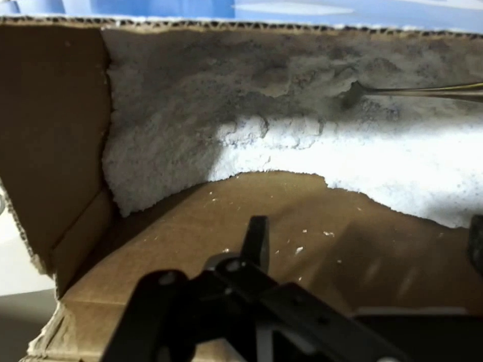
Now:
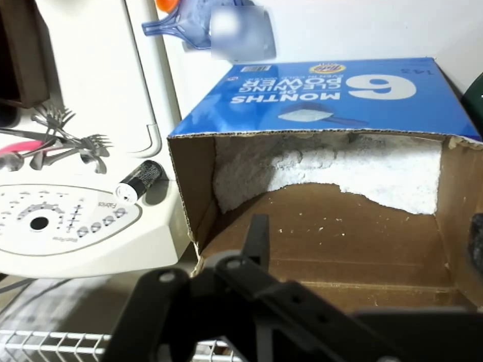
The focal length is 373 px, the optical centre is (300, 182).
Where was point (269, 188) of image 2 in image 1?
[211, 176]
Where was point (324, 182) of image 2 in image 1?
[300, 171]
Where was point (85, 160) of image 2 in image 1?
out of view
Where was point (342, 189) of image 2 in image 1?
[330, 183]
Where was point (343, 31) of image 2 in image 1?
out of view
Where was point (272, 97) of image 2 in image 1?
out of view
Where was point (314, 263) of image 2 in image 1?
hidden
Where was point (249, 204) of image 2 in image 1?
[174, 201]
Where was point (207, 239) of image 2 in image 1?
[82, 266]
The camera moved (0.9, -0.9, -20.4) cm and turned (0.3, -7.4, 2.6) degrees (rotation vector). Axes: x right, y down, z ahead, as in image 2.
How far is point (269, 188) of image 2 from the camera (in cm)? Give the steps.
Same point in image 1: (211, 176)
Lens distortion: small
Corrected for the turn = (211, 176) rotated by (-0.3, 7.4, -2.6) degrees = (261, 181)
Parallax in x = 261 - 269 = -8 px, too small to triangulate
Depth ≈ 54.8 cm
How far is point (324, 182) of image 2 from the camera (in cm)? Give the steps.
Same point in image 1: (300, 171)
Lens distortion: small
Corrected for the turn = (300, 171) rotated by (-0.3, 7.4, -2.6) degrees = (348, 172)
Parallax in x = 348 - 324 = 24 px
Pixels from centre = 348 - 300 = 48 px
Depth = (focal length · move right - pixels from centre · move ahead) / parallax = (373 · 0.9 - 48 · (-20.4)) / 24 = (335.7 - (-979.2)) / 24 = 1314.9 / 24 = 54.8 cm
